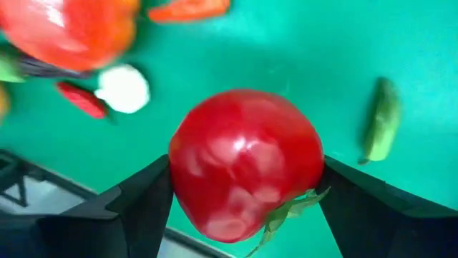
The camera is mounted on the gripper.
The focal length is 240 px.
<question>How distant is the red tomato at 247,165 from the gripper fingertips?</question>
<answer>About 31 millimeters.</answer>
